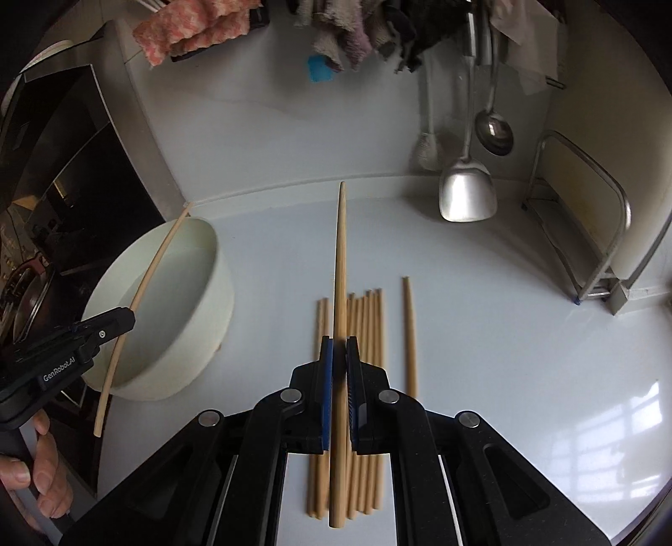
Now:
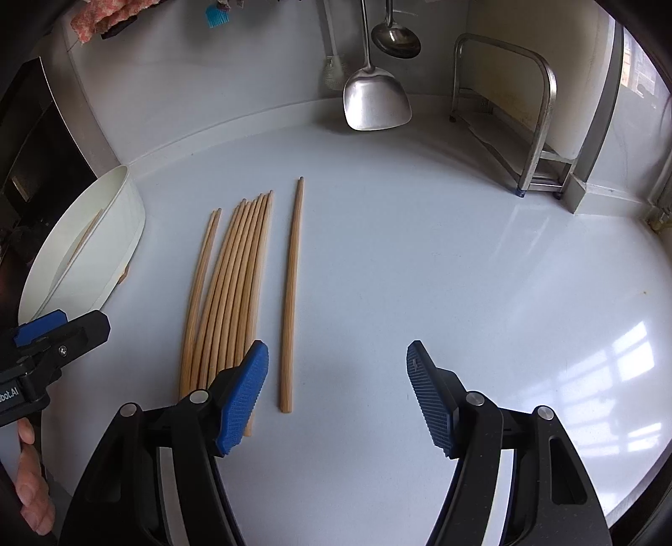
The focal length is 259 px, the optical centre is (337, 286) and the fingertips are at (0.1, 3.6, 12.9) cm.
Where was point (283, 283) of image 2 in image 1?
[406, 385]
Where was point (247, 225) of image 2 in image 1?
[363, 324]
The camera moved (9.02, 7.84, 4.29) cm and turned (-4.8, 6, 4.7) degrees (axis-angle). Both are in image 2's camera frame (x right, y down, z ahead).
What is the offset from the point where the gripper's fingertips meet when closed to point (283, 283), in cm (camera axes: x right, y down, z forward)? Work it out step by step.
In image 1: (406, 385)
Lens distortion: too large to triangulate
Estimated depth ≈ 19.9 cm
Right of the camera = (x - centre x) × depth / focal length = (283 - 337) × 19.9 / 259 = -4.1 cm
Down from the camera = (y - centre y) × depth / focal length = (283 - 286) × 19.9 / 259 = -0.2 cm
From the fingertips = (right, down, depth) - fingertips = (-4.1, -0.2, 19.9) - (0.1, 3.6, 12.9) = (-4.2, -3.8, 7.0) cm
Would the fingertips close on that exact spot? no
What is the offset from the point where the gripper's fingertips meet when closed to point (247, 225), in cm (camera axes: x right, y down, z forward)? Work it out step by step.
In image 1: (363, 324)
Lens distortion: too large to triangulate
Estimated depth ≈ 23.8 cm
Right of the camera ≈ -8.9 cm
Down from the camera ≈ -6.0 cm
From the fingertips = (right, down, depth) - fingertips = (-8.9, -6.0, 23.8) - (0.1, 3.6, 12.9) = (-9.0, -9.6, 10.9) cm
Would the fingertips close on that exact spot? no
